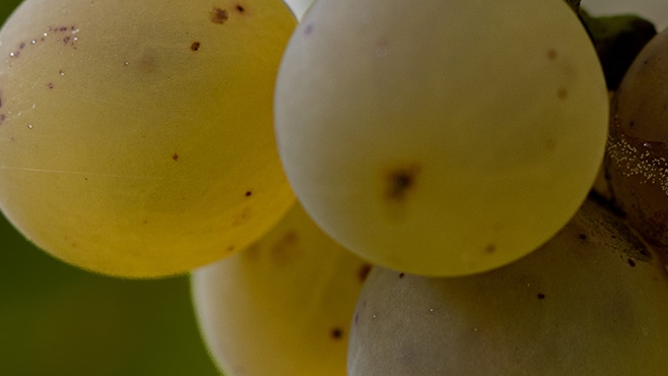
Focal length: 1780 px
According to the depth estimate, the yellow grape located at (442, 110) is 7 cm from the camera.
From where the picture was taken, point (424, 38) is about 7 cm away.
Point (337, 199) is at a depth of 7 cm.
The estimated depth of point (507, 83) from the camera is 7 cm.
